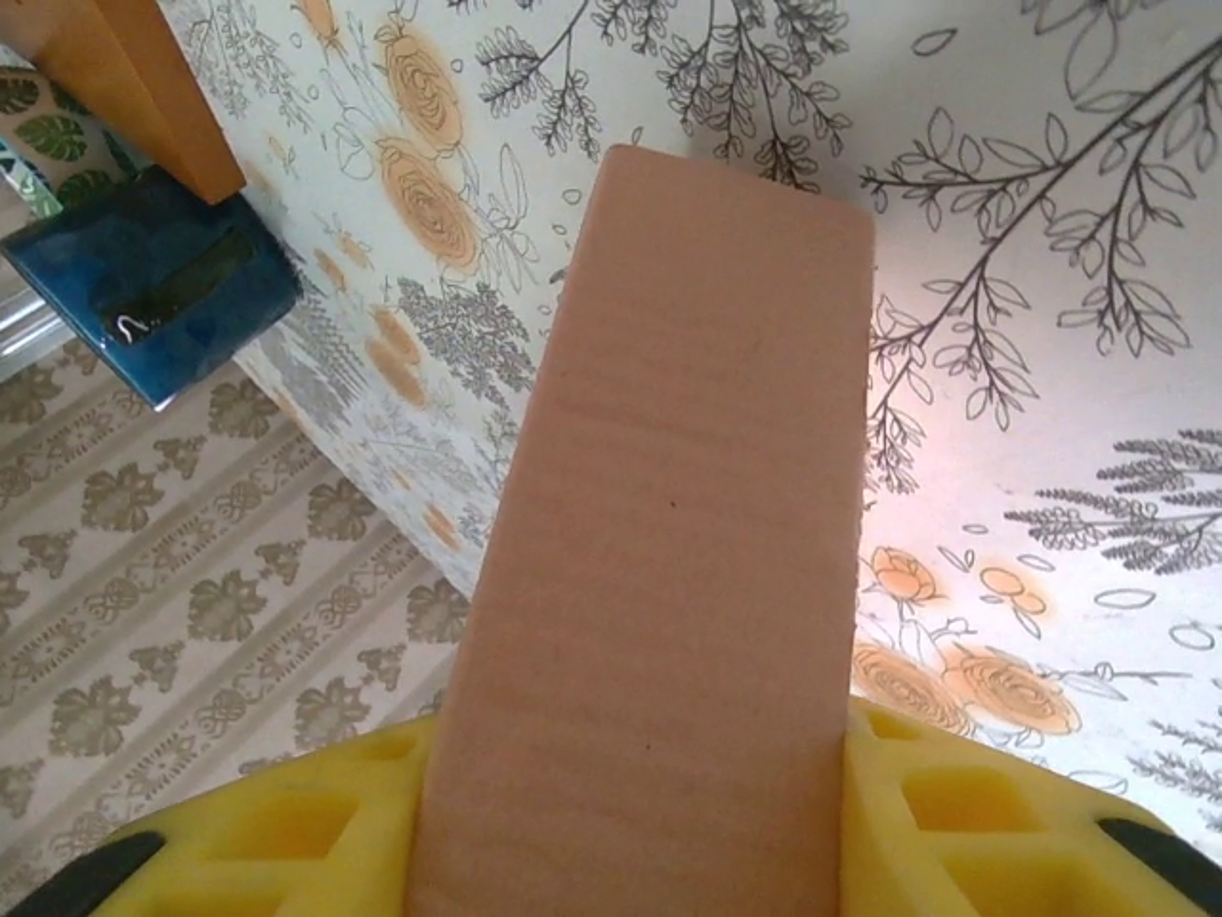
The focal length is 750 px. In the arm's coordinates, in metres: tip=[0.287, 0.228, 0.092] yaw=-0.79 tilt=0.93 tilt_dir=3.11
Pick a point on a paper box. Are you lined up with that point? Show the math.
Paper box: pixel (680, 554)
Where the gripper would land if lowered vertically: (955, 369)
Gap right in the picture ≈ -0.006 m
Gap up in the picture ≈ 0.022 m (measured parallel to the ground, though from here the point appears below the landing spot)
Picture right, in the arm's axes = (cos(yaw), sin(yaw)) = (cos(-0.79), sin(-0.79)) = (0.704, -0.710)
Picture up, in the arm's axes = (-sin(yaw), cos(yaw)) = (0.710, 0.704)
Move = gap right × picture right + gap up × picture up = -0.006 × (0.704, -0.710) + 0.022 × (0.710, 0.704) = (0.011, 0.020) m
Target = tip + move = (0.287, 0.228) + (0.011, 0.020) = (0.298, 0.248) m
Length of the move = √(0.011² + 0.020²) = 0.023 m
Lined up (within 0.02 m)? 0.023 ≥ 0.02, so no
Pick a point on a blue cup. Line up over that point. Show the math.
Blue cup: pixel (165, 287)
Where the gripper would land if lowered vertically: (955, 369)
Gap right in the picture ≈ -0.265 m
Gap up in the picture ≈ -0.115 m (measured parallel to the ground, though from here the point appears above the landing spot)
Picture right, in the arm's axes = (cos(yaw), sin(yaw)) = (cos(-0.79), sin(-0.79)) = (0.704, -0.710)
Picture up, in the arm's axes = (-sin(yaw), cos(yaw)) = (0.710, 0.704)
Move = gap right × picture right + gap up × picture up = -0.265 × (0.704, -0.710) + (-0.115) × (0.710, 0.704) = (-0.268, 0.107) m
Target = tip + move = (0.287, 0.228) + (-0.268, 0.107) = (0.019, 0.335) m
Length of the move = √((-0.268)² + 0.107²) = 0.289 m
Lined up to begin with (within 0.02 m)? 0.289 ≥ 0.02, so no
